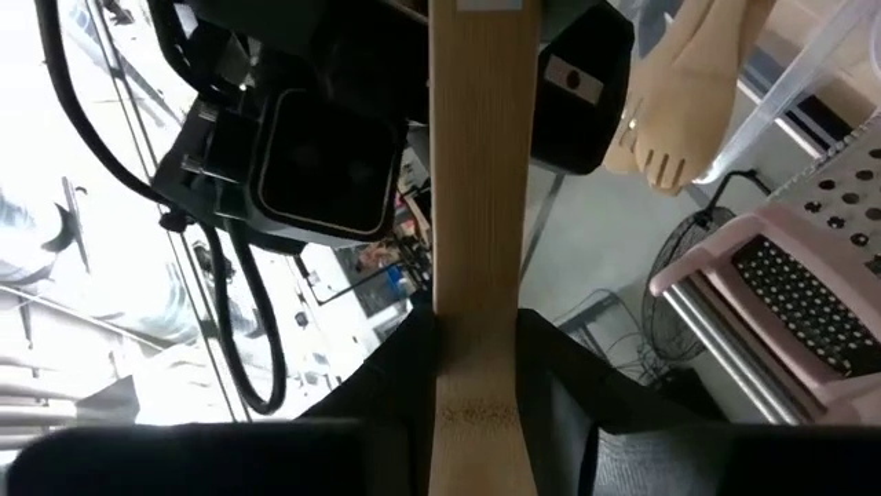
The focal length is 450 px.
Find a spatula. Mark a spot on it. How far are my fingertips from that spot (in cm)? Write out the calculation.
Where the fingertips would meet: at (485, 330), depth ≈ 11.0 cm
Spatula: at (690, 97), depth ≈ 31.6 cm
Forward = object depth - fingertip depth = 31.6 - 11.0 = 20.6 cm
Right of the fingertips ≈ 16.6 cm
Down from the fingertips ≈ -13.0 cm
Straight-line distance = √(forward² + right² + down²) = √(20.6² + 16.6² + (-13.0)²) = 29.5 cm
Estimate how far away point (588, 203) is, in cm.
278.9
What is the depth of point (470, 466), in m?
0.102
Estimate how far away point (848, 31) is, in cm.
21.0
